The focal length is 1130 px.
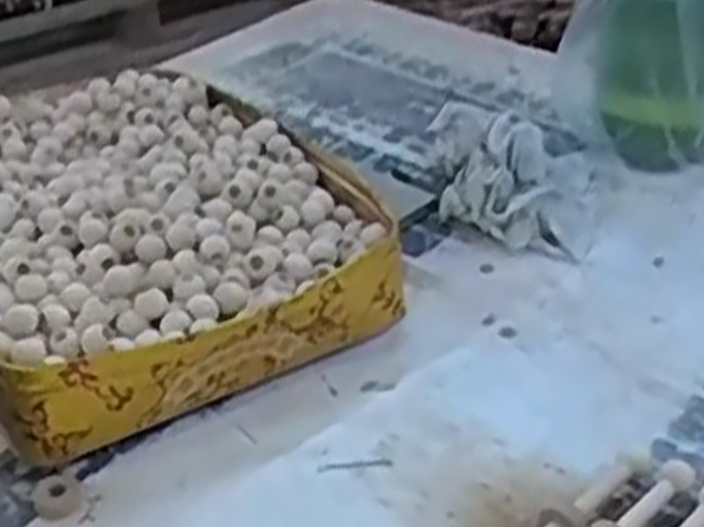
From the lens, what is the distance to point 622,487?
24.46 inches

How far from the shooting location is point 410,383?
0.70 metres

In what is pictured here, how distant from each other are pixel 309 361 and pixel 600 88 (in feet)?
1.29

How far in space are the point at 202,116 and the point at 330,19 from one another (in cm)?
35.2

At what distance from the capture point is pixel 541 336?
0.74m

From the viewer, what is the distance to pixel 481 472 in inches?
24.80

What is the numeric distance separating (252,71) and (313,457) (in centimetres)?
55.0

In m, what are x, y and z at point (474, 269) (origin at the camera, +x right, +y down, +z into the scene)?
(0.087, 0.004, 0.803)

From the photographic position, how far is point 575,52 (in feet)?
3.11

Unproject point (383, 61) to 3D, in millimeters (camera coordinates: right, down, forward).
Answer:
(32, -201, 1127)

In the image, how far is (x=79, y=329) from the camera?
645mm

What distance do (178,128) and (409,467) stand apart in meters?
0.36

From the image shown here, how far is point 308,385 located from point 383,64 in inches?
19.99

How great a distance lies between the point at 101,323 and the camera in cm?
64.6

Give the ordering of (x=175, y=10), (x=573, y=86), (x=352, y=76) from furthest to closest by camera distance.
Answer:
(x=175, y=10), (x=352, y=76), (x=573, y=86)

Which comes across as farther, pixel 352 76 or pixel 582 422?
pixel 352 76

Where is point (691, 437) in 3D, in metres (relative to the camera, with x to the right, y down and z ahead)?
(0.194, 0.100, 0.654)

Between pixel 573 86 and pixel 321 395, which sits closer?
pixel 321 395

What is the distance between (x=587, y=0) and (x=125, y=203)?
410 millimetres

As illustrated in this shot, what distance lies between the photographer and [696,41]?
34.09 inches

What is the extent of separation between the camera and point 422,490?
62.2 centimetres

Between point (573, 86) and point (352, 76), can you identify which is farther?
point (352, 76)

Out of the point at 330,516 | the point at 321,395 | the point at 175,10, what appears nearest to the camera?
the point at 330,516
